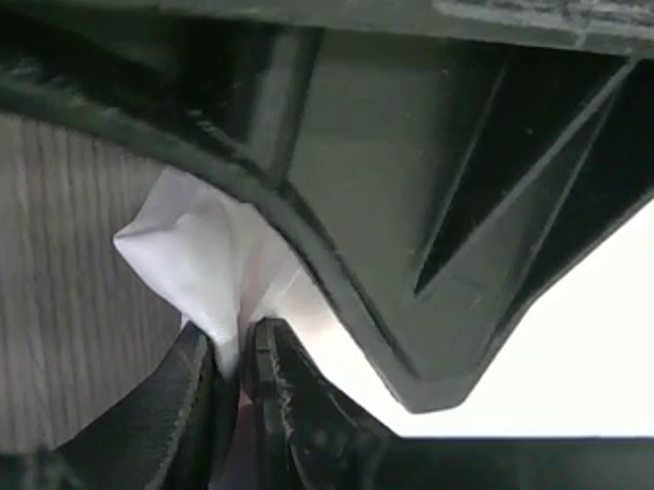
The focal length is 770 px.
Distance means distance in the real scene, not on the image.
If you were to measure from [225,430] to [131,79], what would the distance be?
2.92 inches

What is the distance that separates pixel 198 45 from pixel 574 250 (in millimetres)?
72

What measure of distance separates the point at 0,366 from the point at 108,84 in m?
0.150

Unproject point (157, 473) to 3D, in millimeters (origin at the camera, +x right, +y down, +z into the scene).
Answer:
(-17, 22, 74)

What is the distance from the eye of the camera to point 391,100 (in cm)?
9.2

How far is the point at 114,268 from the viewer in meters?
0.196

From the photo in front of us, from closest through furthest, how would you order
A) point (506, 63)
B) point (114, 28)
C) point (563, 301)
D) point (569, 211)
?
point (114, 28) < point (506, 63) < point (569, 211) < point (563, 301)

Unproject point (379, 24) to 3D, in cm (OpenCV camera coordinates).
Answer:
(0.4, -1.9, 6.7)

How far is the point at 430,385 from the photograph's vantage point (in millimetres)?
131

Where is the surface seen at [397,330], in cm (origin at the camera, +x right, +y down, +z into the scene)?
(1.0, 1.3, 11.8)

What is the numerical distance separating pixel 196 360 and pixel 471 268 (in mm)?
44

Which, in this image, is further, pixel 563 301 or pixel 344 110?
pixel 563 301

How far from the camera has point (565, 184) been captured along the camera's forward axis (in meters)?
0.117

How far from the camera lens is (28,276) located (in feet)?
0.625

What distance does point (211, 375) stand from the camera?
123 mm

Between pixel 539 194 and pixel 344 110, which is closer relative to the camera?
pixel 344 110

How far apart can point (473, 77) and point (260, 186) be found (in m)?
0.035

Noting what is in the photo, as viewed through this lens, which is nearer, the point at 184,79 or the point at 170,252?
the point at 184,79

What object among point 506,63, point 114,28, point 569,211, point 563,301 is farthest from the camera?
point 563,301

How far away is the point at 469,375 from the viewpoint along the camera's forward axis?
13.5cm

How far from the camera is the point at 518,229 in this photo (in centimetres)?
11.7

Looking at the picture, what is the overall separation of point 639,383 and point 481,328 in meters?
0.101

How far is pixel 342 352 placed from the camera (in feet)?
0.637
